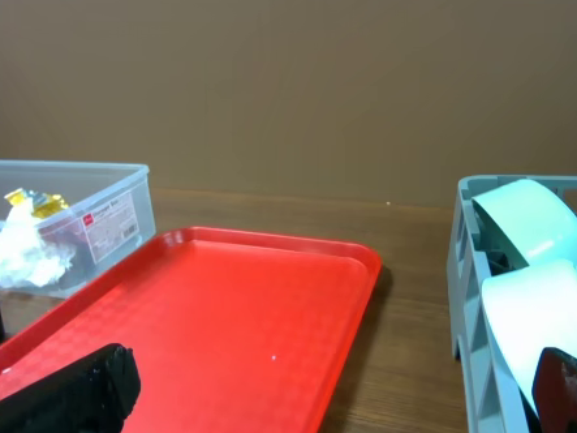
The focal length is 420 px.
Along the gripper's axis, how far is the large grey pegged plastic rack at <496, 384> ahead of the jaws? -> 7.8 cm ahead.
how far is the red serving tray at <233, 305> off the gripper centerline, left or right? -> I'd say 10.1 cm to the left.
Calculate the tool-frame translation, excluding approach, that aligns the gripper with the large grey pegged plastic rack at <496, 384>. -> Go 7.9 cm to the right and 8.8 cm down.
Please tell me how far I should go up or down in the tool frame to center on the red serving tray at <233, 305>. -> The TCP, moving up or down in the tool frame to center on the red serving tray at <233, 305>, needs to go 19.3 cm down.
